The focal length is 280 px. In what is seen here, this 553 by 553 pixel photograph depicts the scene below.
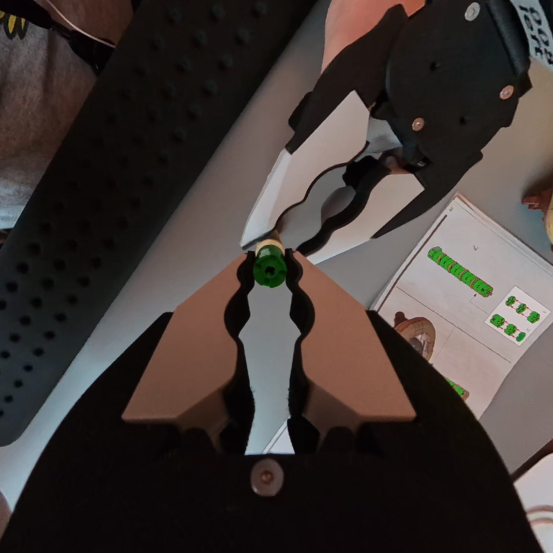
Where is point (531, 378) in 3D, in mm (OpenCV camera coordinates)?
(285, 116, 321)

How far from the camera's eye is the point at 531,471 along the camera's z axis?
34.8cm

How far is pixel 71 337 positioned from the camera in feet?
0.862

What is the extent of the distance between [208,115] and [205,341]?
208mm

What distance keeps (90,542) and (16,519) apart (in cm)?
1.7

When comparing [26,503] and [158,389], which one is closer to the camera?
[26,503]

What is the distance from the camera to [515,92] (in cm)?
14.2

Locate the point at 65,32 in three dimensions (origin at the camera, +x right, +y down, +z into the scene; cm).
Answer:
(-15.7, -18.1, 20.9)

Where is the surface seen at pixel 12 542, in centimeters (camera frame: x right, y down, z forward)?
(-4.3, 4.4, 4.4)

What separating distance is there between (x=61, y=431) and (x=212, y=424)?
0.032 metres

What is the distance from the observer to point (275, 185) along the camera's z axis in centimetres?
15.7

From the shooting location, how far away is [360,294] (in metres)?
0.289

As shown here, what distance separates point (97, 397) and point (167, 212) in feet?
0.685

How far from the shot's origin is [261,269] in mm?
131

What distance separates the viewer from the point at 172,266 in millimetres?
272

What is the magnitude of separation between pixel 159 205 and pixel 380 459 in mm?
243

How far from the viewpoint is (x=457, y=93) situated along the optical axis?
138 mm

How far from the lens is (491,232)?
281 millimetres
